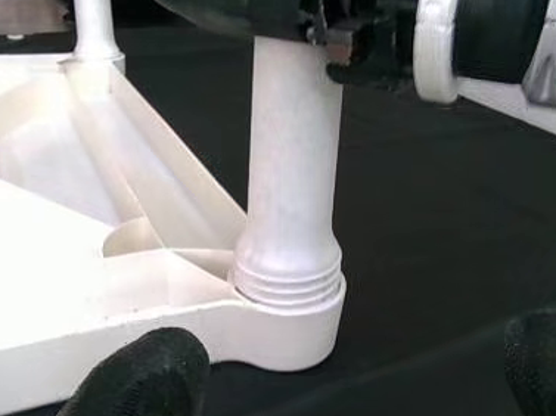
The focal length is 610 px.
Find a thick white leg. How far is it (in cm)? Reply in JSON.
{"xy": [288, 266], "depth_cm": 24.9}
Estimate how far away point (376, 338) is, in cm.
30.0
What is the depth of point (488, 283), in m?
0.364
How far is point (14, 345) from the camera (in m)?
0.226
